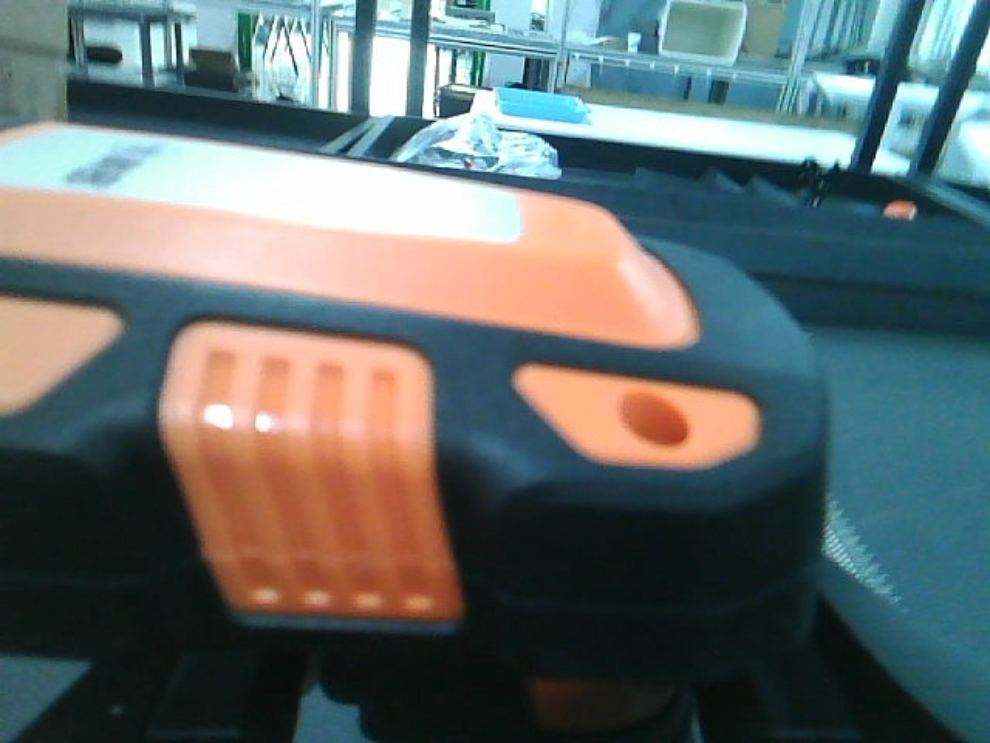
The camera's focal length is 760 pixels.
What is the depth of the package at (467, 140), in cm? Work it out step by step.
True span ≈ 26.6 cm
Edges: (416, 135), (554, 150)
Span in pixels = sqrt((554 - 416)^2 + (150 - 135)^2) = 139 px
Depth = focal length * true span / span in pixels = 760 * 26.6 / 139 = 145.4 cm
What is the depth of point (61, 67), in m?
0.858
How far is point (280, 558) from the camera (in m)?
0.060
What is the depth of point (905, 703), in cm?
7.0
